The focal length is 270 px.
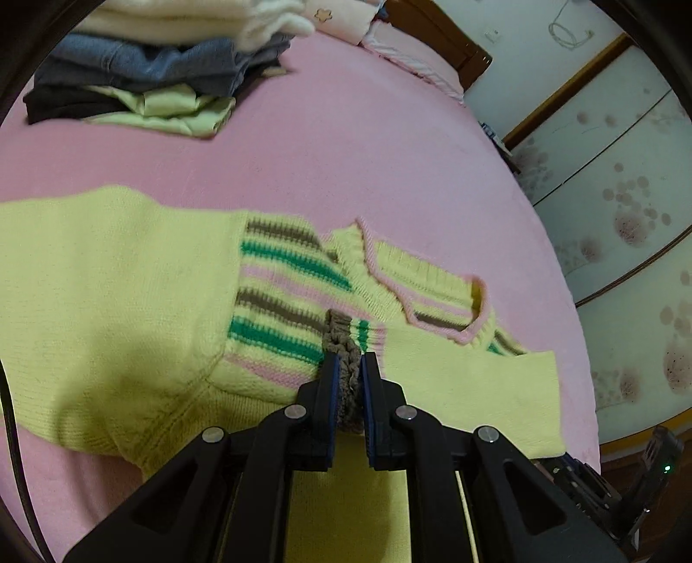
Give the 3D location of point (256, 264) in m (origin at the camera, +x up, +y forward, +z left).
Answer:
(0.014, 0.122, 0.042)

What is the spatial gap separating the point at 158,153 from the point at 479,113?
2029mm

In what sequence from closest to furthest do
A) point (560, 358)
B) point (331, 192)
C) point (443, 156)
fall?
1. point (331, 192)
2. point (560, 358)
3. point (443, 156)

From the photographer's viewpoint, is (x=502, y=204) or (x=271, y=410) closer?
(x=271, y=410)

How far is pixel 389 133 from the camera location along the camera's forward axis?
1.085 feet

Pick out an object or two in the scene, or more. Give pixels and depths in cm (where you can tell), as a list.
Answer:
- brown ribbed sleeve cuff (344, 342): 12.4 cm
- cardigan (108, 303)

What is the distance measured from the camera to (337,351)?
119mm

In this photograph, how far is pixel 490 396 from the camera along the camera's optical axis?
0.507 feet

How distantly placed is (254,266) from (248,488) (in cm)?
9.7

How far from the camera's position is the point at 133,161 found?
0.415 ft

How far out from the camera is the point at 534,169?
1.338m

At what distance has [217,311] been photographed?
0.332ft

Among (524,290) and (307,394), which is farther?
(524,290)

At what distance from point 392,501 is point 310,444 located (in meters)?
0.078

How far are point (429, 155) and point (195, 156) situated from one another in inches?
13.50

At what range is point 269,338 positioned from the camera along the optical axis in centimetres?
11.0

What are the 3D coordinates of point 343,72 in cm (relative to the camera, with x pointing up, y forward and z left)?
(46.1, 41.3, 0.4)

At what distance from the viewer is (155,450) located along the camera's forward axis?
0.069m
